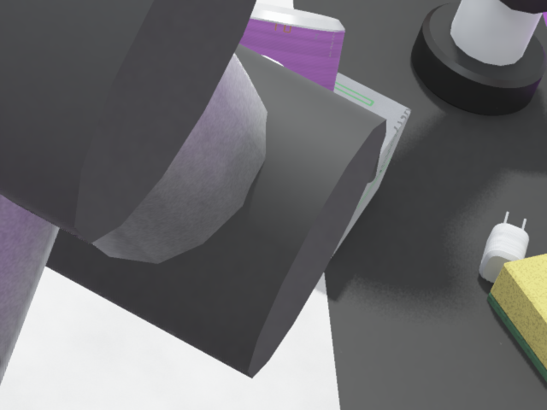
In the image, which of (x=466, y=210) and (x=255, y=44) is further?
(x=466, y=210)

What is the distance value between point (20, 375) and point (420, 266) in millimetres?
295

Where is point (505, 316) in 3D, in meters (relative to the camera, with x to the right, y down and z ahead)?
(0.151, 0.072, 1.144)

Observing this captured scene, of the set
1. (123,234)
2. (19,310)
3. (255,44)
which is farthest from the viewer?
(255,44)

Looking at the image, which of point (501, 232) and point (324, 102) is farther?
point (501, 232)

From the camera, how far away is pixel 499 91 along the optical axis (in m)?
1.281

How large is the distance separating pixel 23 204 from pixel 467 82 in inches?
33.79

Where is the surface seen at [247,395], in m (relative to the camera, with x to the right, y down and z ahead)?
(-0.015, 0.113, 1.042)

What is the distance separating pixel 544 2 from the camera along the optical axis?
4.057 feet

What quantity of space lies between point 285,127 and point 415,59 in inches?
27.79

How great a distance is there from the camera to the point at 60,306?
1.053 metres

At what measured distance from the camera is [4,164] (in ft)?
1.402

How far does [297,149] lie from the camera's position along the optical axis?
612mm

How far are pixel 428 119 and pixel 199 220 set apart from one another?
2.322ft

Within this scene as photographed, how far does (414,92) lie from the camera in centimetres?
129.8

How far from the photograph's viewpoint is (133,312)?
65.4 centimetres

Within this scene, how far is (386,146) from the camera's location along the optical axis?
112.7 centimetres

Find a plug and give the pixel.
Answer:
(502,248)
